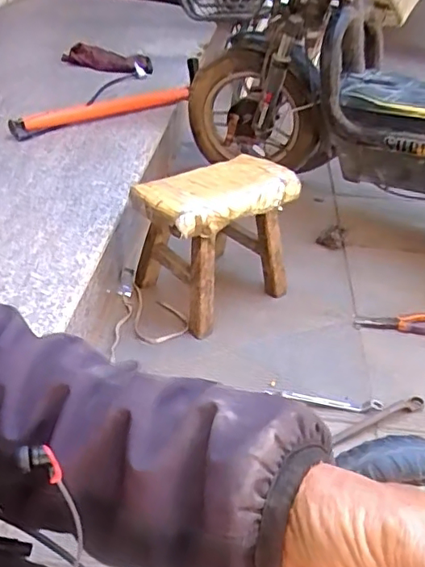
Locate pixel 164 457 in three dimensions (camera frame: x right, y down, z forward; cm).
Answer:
(-2.2, 8.0, 25.3)

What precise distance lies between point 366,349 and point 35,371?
0.852 m

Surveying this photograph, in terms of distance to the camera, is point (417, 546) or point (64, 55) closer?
point (417, 546)

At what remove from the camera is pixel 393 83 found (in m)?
1.202

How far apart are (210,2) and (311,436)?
4.213 feet

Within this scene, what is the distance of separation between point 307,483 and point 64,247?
81.3 cm

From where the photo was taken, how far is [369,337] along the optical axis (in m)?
1.076

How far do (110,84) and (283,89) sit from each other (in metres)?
0.639

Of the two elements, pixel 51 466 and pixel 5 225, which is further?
pixel 5 225

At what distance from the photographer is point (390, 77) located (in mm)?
1214

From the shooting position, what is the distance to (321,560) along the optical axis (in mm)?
209

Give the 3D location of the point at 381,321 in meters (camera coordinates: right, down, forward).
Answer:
(0.332, 0.075, 1.099)

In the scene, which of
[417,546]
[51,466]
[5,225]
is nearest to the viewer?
[417,546]

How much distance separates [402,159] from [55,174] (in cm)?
73.6

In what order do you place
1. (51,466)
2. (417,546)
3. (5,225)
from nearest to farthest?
(417,546) → (51,466) → (5,225)

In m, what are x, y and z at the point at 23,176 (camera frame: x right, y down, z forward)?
(-0.404, -0.229, 1.191)

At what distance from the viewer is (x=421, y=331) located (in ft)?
3.534

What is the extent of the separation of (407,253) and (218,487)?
1.220 metres

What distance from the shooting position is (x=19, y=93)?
1.832m

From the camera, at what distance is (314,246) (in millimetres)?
1350

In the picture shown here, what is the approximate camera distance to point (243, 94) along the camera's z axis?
146.7 centimetres

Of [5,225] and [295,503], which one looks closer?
[295,503]

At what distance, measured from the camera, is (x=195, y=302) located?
1028 millimetres
